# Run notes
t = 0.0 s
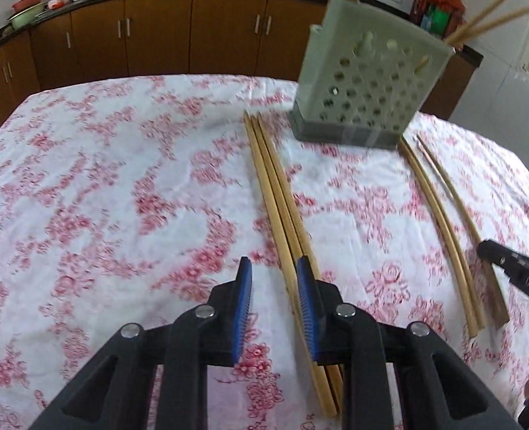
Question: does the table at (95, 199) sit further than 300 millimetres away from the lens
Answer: No.

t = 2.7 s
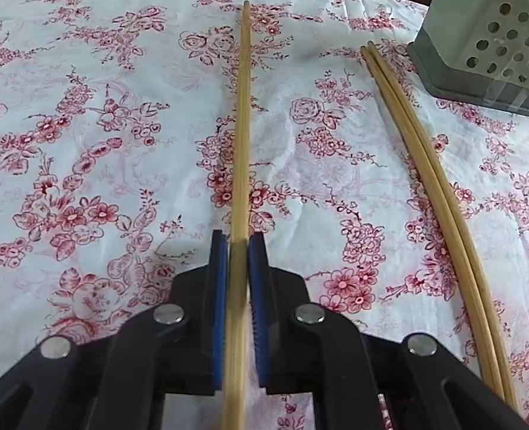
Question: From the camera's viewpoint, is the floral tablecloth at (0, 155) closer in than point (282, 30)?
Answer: Yes.

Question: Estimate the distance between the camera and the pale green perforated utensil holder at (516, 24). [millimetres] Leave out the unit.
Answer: 152

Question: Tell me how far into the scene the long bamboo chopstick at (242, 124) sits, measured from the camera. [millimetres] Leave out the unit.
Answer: 157

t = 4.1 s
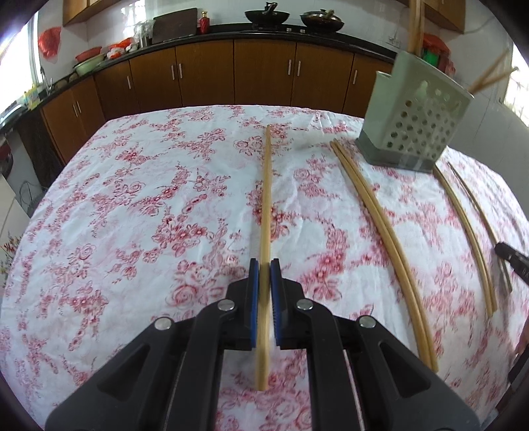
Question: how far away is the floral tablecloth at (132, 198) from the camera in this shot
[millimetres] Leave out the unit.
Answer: 158

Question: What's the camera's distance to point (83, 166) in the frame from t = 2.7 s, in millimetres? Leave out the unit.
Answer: 134

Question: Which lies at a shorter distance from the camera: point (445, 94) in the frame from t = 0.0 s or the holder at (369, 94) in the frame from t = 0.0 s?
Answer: holder at (369, 94) in the frame from t = 0.0 s

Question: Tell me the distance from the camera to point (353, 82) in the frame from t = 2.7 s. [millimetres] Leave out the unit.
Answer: 192

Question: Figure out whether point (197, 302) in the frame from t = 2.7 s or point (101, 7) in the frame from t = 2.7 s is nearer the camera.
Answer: point (197, 302) in the frame from t = 2.7 s

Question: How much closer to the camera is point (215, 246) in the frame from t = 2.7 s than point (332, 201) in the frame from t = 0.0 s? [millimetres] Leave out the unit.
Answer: 74

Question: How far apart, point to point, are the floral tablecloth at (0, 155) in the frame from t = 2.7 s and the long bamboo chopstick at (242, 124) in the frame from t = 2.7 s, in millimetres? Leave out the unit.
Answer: 112

